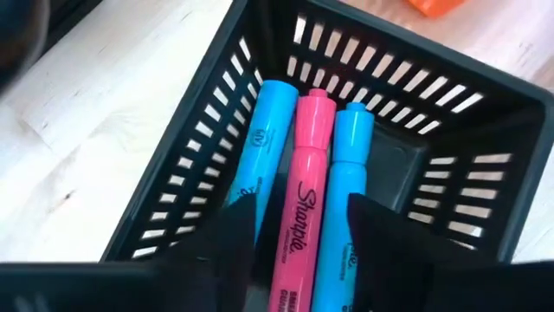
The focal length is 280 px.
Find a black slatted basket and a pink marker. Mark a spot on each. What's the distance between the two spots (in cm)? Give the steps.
Black slatted basket: at (200, 147), depth ~ 10.9 cm
Pink marker: at (303, 208), depth ~ 11.3 cm
Offset in the image plane ~ 4.7 cm
Depth offset = 11.3 - 10.9 = 0.4 cm
Straight-line distance = sqrt(offset in the image plane**2 + depth offset**2) = sqrt(4.7**2 + 0.4**2) = 4.7 cm
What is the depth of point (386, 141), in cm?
14.2
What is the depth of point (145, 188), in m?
0.09
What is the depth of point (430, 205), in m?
0.13
